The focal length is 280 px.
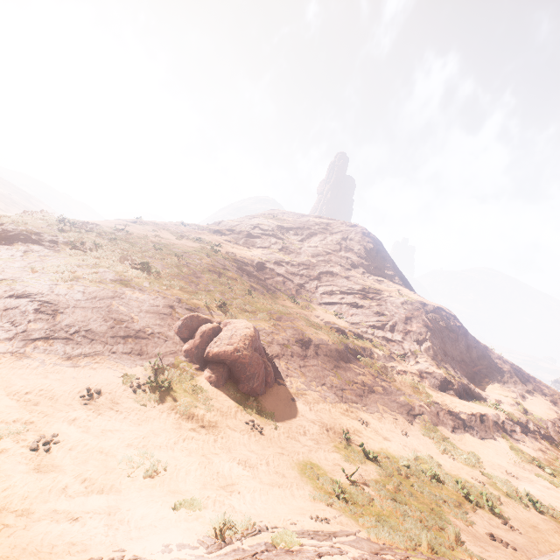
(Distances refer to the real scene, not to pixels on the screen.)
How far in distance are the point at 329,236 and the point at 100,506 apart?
4482 cm

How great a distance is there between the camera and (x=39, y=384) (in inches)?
377

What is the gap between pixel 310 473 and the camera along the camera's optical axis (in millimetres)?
9602

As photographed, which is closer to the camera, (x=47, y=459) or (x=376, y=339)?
(x=47, y=459)

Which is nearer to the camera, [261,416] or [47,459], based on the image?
[47,459]

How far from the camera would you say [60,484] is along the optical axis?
20.9 ft

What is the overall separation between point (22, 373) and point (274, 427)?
9.45 m

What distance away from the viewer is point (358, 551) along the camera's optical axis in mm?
5523

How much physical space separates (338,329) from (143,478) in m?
19.5

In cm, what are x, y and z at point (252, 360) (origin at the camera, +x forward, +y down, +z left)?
(1362, 394, 134)

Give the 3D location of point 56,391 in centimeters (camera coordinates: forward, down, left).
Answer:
(954, 380, 762)

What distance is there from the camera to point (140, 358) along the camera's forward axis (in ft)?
40.9

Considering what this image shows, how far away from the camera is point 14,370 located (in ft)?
32.0

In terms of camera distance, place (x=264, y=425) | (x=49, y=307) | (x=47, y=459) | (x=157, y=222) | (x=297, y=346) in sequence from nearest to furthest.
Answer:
(x=47, y=459)
(x=264, y=425)
(x=49, y=307)
(x=297, y=346)
(x=157, y=222)

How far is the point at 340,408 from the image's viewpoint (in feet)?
51.0

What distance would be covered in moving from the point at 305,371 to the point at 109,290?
11860 mm

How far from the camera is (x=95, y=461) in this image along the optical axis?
289 inches

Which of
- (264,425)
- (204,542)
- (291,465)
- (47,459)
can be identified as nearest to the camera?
(204,542)

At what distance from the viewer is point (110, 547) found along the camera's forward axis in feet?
16.3

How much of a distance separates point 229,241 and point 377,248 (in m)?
26.8

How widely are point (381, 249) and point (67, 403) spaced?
159 ft

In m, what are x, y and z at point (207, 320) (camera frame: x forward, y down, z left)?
(15.47, 2.25, 3.99)

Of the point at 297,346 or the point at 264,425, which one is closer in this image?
the point at 264,425
